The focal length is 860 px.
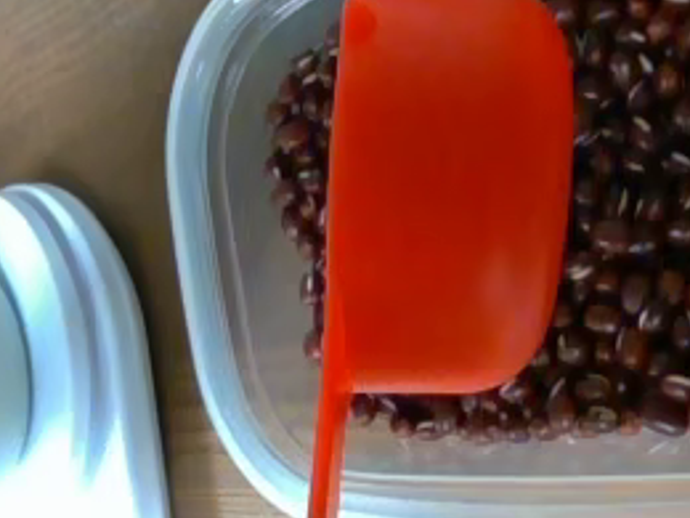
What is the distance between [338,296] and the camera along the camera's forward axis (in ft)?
0.336

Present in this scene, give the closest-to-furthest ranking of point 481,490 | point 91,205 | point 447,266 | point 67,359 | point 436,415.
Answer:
point 447,266 < point 481,490 < point 436,415 < point 67,359 < point 91,205

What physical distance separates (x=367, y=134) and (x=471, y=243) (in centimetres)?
1.8

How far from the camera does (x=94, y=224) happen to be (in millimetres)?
346

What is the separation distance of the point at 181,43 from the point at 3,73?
0.503ft

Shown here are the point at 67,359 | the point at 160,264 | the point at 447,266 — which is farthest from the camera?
the point at 160,264

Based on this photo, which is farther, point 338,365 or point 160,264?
point 160,264

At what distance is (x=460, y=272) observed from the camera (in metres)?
0.103

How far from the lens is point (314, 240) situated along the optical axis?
0.662ft

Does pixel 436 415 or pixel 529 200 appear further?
pixel 436 415

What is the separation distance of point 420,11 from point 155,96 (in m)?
0.246

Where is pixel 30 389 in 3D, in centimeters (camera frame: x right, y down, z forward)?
(-12.3, 5.1, 33.4)

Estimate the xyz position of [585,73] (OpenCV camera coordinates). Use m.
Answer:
(0.045, -0.035, 0.164)

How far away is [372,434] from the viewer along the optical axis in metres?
0.195

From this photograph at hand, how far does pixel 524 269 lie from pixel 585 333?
64mm

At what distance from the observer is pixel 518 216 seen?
0.105 meters

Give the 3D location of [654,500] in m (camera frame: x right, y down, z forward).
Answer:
(0.045, 0.035, 0.123)

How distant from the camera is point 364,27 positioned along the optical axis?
0.348 ft

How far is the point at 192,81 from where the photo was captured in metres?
0.191

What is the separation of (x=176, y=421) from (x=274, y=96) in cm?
17.9

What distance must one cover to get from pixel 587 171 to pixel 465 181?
0.226ft

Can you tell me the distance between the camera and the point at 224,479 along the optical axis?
1.032 feet

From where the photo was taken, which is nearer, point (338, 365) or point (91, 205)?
point (338, 365)
